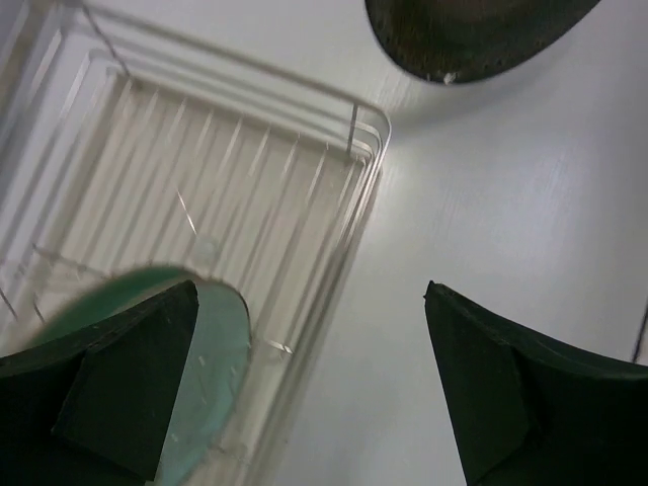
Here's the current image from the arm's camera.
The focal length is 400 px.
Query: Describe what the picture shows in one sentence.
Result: Two dark gripper fingers hover over a pale surface with a white wire rack holding green dishware, and a dark rounded object is partly visible at the top.
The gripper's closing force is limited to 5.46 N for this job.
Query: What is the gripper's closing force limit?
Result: The closing force is limited to 5.46 N.
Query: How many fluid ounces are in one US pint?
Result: 16 fluid ounces
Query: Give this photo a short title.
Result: Wire rack on a pale surface
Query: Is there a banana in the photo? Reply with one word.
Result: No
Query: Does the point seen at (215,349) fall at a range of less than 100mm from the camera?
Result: nope
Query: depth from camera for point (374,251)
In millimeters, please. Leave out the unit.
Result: 422
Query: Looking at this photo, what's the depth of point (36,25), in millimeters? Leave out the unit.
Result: 478
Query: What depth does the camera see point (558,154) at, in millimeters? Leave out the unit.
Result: 420
